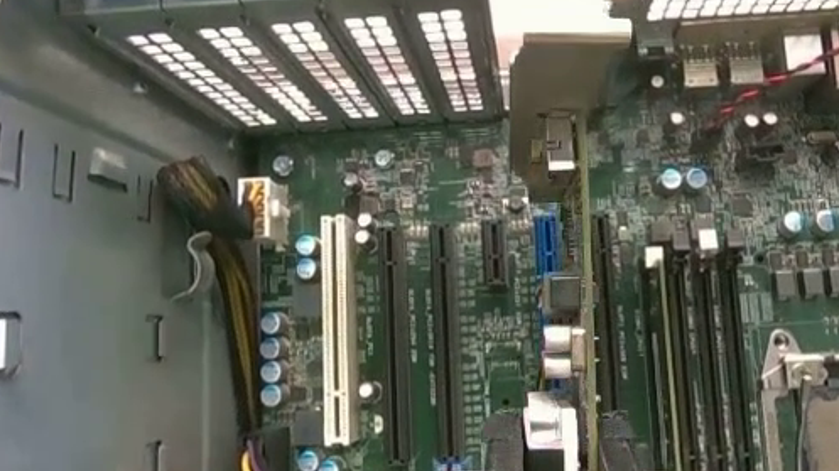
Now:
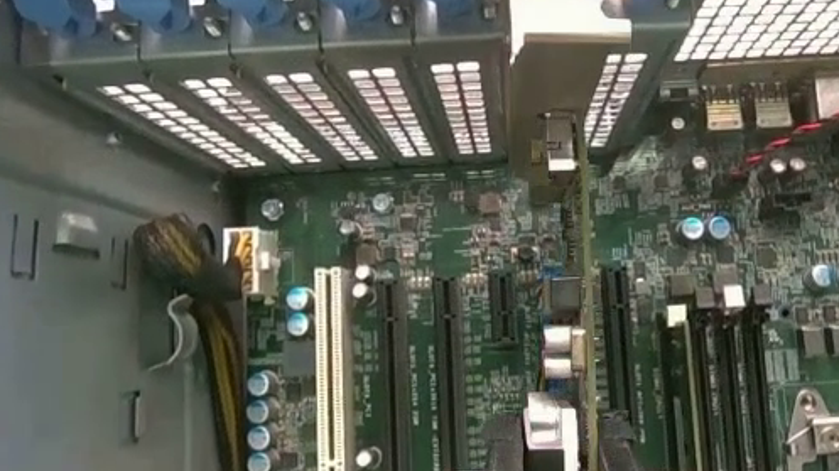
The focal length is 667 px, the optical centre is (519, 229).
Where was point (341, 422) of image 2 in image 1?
[345, 357]
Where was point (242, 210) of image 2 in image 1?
[255, 166]
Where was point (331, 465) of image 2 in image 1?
[336, 395]
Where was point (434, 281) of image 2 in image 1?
[431, 229]
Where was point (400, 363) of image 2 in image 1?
[400, 304]
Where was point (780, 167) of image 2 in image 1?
[754, 122]
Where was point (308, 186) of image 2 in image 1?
[315, 144]
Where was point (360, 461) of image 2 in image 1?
[362, 393]
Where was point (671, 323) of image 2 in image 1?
[648, 264]
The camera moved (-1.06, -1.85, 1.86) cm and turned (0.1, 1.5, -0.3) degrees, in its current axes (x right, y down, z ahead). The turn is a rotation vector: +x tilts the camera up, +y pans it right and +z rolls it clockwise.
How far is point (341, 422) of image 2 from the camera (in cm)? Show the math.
Match in image 1: (345, 357)
Lens distortion: small
Corrected for the turn = (345, 357) rotated by (-0.1, -1.5, 0.3) degrees = (325, 358)
Shift in y = 358 - 422 = -64 px
Pixels from centre = 358 - 229 = 129 px
Depth = (focal length * move down - pixels from centre * move ahead) / shift = (667 * (-1.85) - 129 * 1.86) / (-64) = (-1233.95 - 239.94) / (-64) = -1473.89 / (-64) = 23.0 cm
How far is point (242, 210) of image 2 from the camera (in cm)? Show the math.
Match in image 1: (255, 166)
Lens distortion: small
Corrected for the turn = (255, 166) rotated by (-0.1, -1.5, 0.3) degrees = (235, 165)
Shift in y = 165 - 210 = -45 px
Pixels from centre = 165 - 229 = -64 px
Depth = (focal length * move down - pixels from centre * move ahead) / shift = (667 * (-1.85) - (-64) * 1.86) / (-45) = (-1233.95 - (-119.04)) / (-45) = -1114.91 / (-45) = 24.8 cm
